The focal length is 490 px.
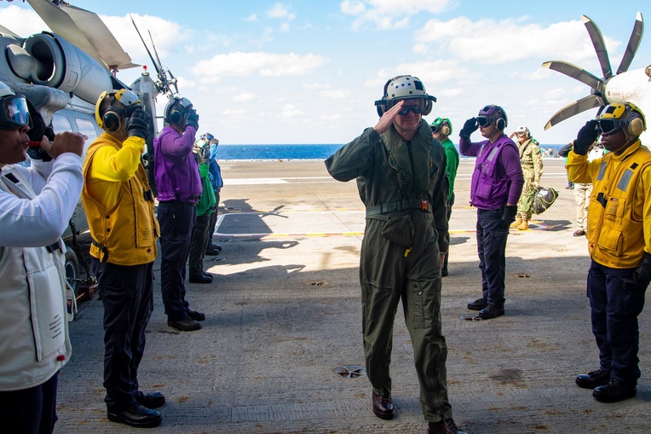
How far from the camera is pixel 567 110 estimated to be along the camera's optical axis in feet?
50.2

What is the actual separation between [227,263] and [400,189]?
502cm

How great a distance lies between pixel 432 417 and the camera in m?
2.98

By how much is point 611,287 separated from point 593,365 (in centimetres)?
92

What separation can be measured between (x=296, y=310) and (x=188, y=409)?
2.13 metres

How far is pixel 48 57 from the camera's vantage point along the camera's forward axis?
5870 mm

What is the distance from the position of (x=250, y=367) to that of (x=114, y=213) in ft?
5.53

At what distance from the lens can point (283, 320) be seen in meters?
5.11

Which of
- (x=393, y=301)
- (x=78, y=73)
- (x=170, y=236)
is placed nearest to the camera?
(x=393, y=301)

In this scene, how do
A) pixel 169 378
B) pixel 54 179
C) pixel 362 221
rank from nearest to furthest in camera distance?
1. pixel 54 179
2. pixel 169 378
3. pixel 362 221

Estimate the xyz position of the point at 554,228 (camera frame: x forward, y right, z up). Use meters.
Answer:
(10.55, 4.85, -0.23)

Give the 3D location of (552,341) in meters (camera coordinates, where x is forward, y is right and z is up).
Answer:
(4.52, 2.04, -1.12)

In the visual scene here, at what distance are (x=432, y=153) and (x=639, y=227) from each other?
1.50 metres

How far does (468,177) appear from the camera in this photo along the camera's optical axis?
2437 centimetres

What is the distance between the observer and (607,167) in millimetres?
3652

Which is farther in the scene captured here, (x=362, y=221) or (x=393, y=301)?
(x=362, y=221)

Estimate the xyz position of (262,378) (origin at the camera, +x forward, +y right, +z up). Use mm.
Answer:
(3836, -491, -1236)

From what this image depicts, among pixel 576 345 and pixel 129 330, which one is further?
pixel 576 345

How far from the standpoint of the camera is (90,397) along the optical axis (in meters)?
3.51

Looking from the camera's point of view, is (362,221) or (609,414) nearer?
(609,414)

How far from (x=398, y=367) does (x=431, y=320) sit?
1.13 metres

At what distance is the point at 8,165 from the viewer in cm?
201

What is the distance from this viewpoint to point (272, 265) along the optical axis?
7.43 m
